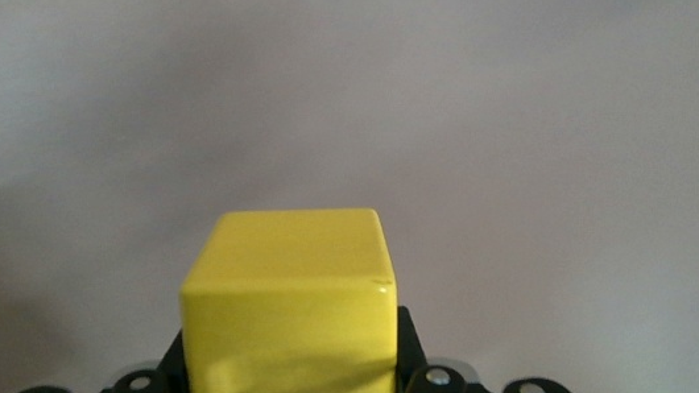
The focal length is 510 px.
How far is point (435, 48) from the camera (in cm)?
35.6
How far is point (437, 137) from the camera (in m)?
0.382
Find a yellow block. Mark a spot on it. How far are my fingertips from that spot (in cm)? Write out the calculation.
Where the fingertips would meet: at (300, 330), depth ≈ 16.4 cm
Yellow block: at (288, 290), depth ≈ 11.5 cm
Ahead = object depth - fingertip depth = 11.5 - 16.4 = -4.9 cm
Right of the fingertips ≈ 0.0 cm
Down from the fingertips ≈ -2.7 cm
Total distance = sqrt(ahead^2 + right^2 + down^2) = sqrt((-4.9)^2 + 0.0^2 + (-2.7)^2) = 5.6 cm
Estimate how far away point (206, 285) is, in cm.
11.7
